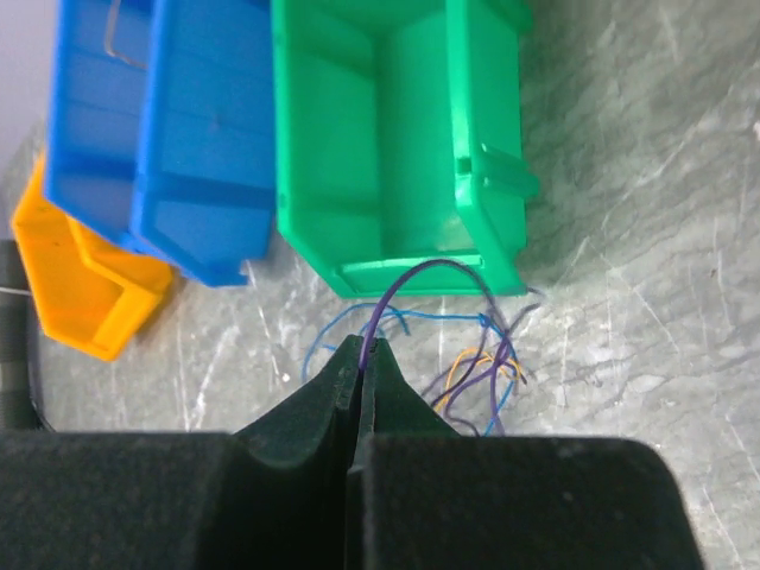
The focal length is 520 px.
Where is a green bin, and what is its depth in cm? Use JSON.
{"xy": [409, 183], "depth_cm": 32.4}
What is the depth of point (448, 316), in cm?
31.2
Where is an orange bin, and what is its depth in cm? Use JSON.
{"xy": [88, 293], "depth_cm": 53.4}
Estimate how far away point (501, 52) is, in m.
0.251
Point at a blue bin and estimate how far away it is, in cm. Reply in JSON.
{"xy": [160, 137], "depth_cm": 30.9}
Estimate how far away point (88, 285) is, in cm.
54.0
